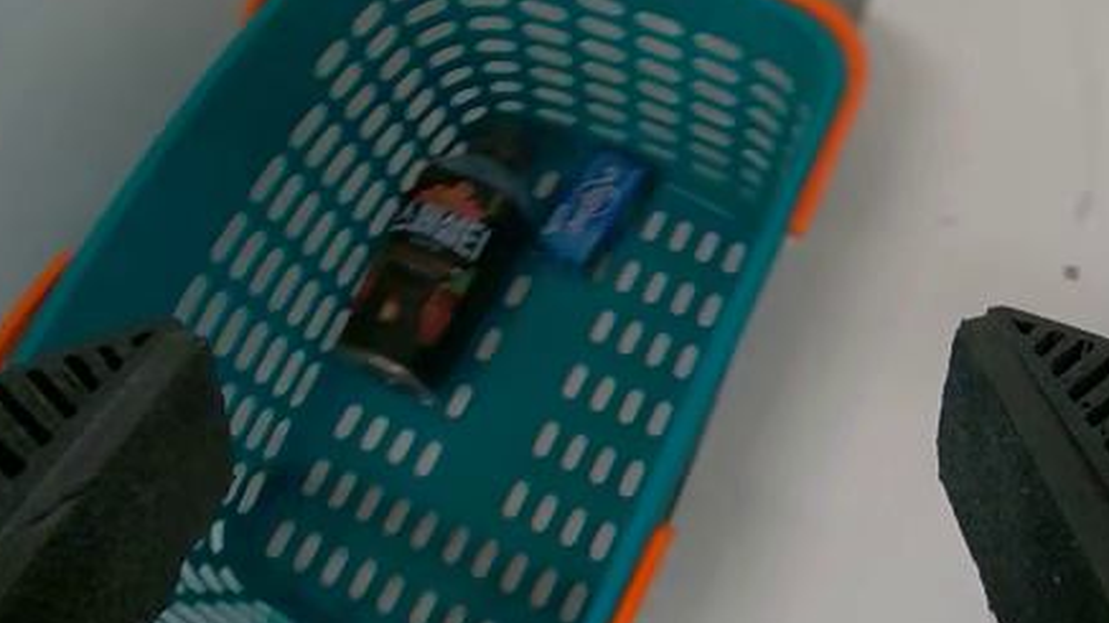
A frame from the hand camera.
The scene depth at the dark bottle at <446, 253> is 21.4 in.
Width-wise, the dark bottle at <446, 253> comes in at 2.8 in.
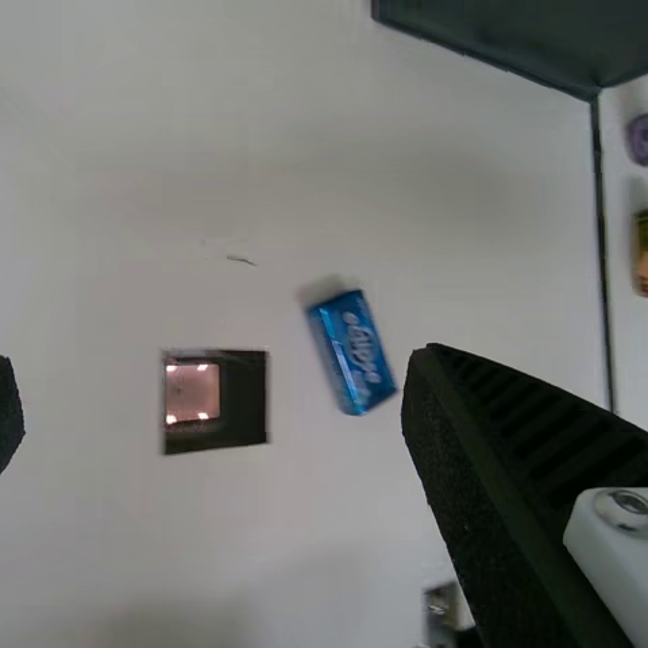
The scene depth at the blue box at <343, 324> is 13.2 in.
Width-wise, the blue box at <343, 324> comes in at 1.5 in.
